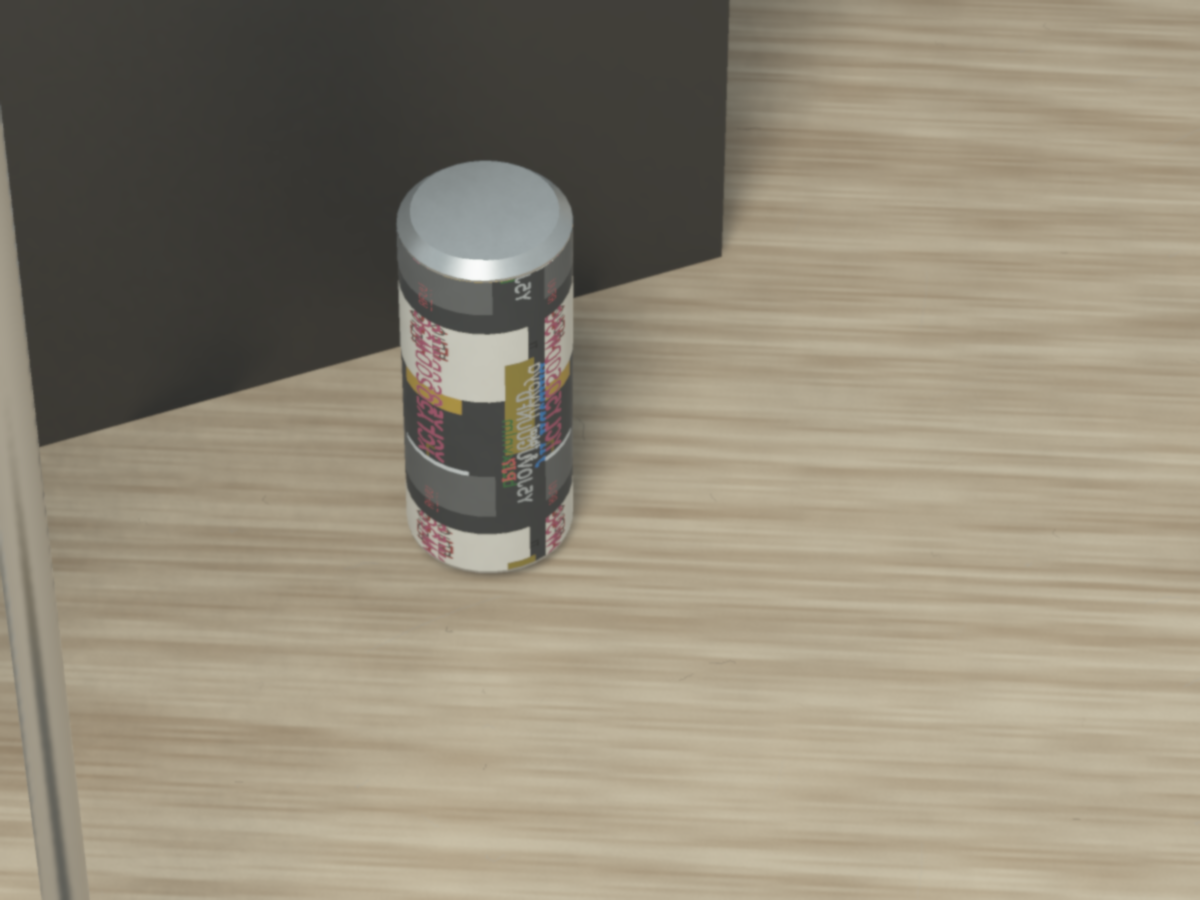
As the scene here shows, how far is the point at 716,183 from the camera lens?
1571 millimetres

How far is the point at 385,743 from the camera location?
143.9 centimetres

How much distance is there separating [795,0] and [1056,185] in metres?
0.133

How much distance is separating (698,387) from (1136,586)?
164 mm

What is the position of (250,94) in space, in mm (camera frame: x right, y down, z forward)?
(-109, -111, 1464)

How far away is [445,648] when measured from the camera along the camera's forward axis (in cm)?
146.7

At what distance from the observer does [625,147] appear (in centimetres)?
154.3

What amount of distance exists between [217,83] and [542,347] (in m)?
0.134

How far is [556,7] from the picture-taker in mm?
1490

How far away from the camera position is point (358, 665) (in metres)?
1.462

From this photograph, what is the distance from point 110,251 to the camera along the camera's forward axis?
1.484m

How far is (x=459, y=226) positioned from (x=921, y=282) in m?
0.236

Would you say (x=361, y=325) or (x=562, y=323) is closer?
(x=562, y=323)

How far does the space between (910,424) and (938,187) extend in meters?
0.118

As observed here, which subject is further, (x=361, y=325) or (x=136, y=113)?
(x=361, y=325)

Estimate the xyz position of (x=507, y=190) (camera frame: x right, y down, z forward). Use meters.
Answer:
(-0.028, -0.078, 1.418)

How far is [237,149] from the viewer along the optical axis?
58.14 inches

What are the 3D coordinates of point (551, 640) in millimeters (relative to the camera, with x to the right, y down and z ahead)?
(-15, 60, 1470)

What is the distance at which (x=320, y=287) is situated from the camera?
5.024 ft

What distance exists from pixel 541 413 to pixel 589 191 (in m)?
0.131
